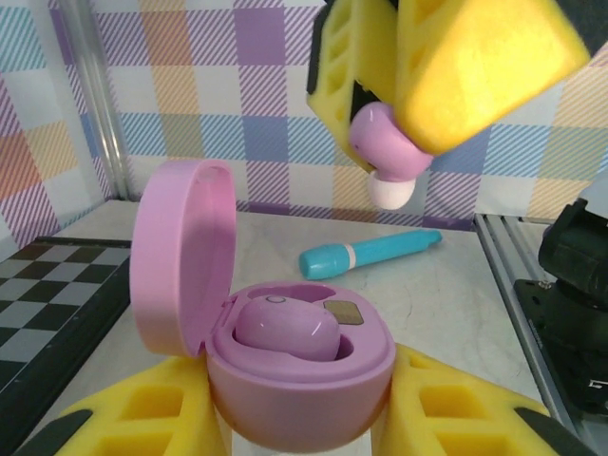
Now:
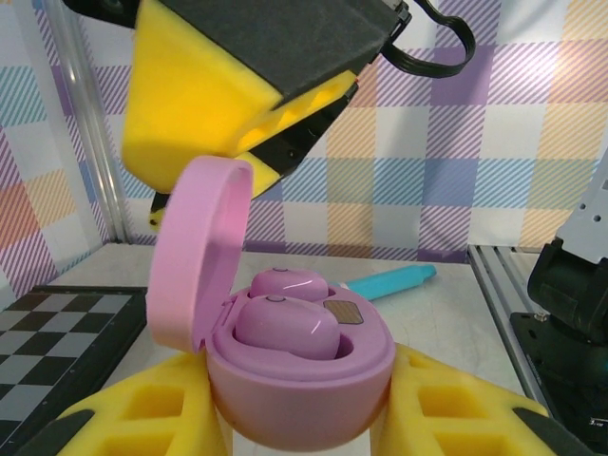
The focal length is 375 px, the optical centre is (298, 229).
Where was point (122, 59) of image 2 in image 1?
[124, 5]
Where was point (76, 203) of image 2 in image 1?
[78, 157]
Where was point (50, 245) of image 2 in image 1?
[52, 198]
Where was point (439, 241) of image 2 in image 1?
[446, 208]
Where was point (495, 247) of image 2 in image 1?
[502, 216]
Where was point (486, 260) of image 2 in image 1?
[493, 229]
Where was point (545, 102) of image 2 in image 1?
hidden
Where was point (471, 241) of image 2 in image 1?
[478, 210]
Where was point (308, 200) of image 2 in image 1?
[314, 163]
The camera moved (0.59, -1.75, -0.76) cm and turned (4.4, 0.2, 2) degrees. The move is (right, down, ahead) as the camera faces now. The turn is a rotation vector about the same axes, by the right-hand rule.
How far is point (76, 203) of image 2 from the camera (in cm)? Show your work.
Match in image 1: (78, 157)
Lens distortion: small
Corrected for the turn = (78, 157) rotated by (-4.4, -0.2, -2) degrees = (77, 194)
Disparity in y = 194 − 203 = -9 px, too small to triangulate
Depth by eye ≈ 73.8 cm
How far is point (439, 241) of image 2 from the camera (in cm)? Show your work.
Match in image 1: (446, 208)
Lens distortion: small
Corrected for the turn = (446, 208) rotated by (-4.4, -0.2, -2) degrees = (444, 232)
Disparity in y = 232 − 241 = -9 px, too small to triangulate
Depth by eye ≈ 70.6 cm
